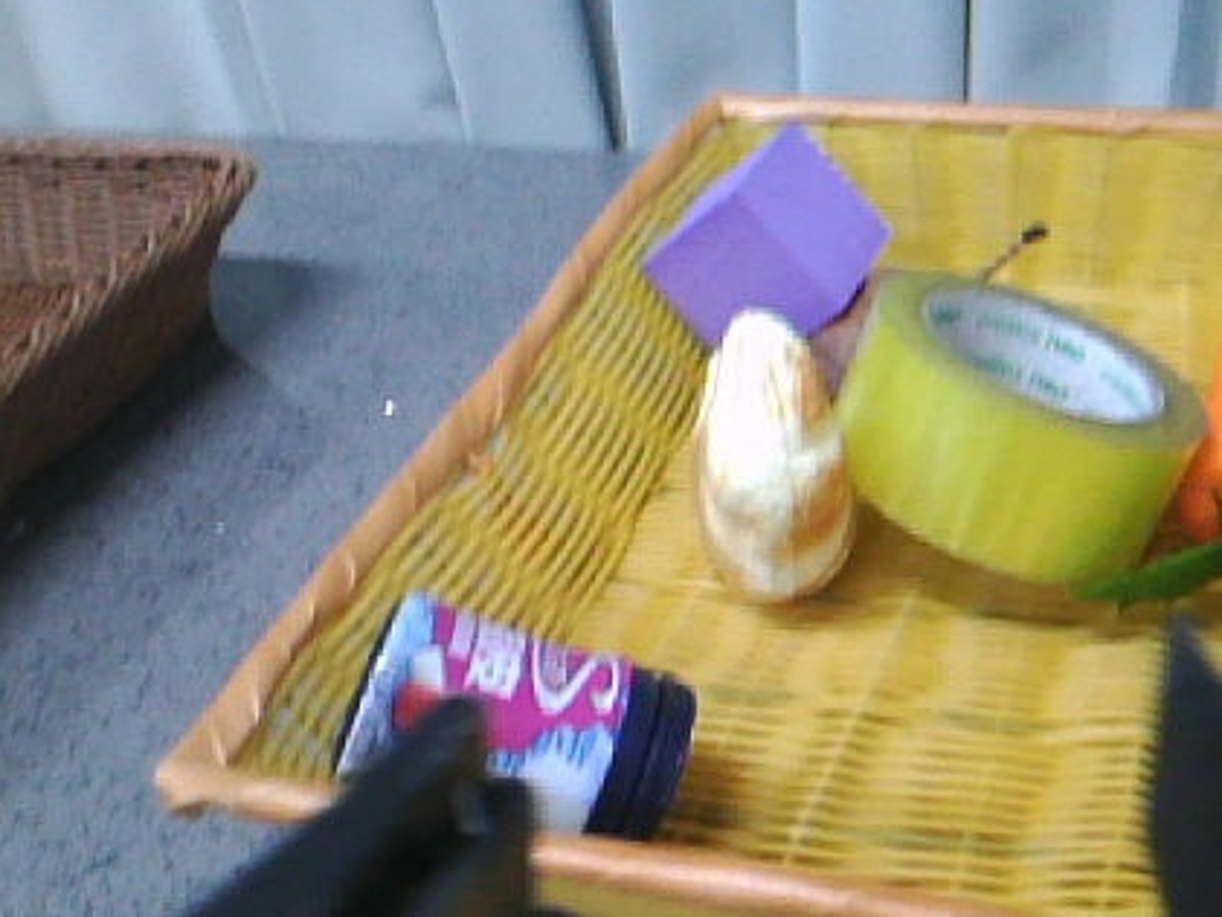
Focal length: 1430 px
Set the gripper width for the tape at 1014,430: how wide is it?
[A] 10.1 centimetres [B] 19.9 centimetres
[A] 10.1 centimetres
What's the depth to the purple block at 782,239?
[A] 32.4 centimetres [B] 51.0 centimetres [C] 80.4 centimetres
[B] 51.0 centimetres
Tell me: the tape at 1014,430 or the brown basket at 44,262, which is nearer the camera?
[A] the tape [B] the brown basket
[A] the tape
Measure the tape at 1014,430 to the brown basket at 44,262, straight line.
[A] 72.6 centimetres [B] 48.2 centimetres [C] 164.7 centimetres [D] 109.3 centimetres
[B] 48.2 centimetres
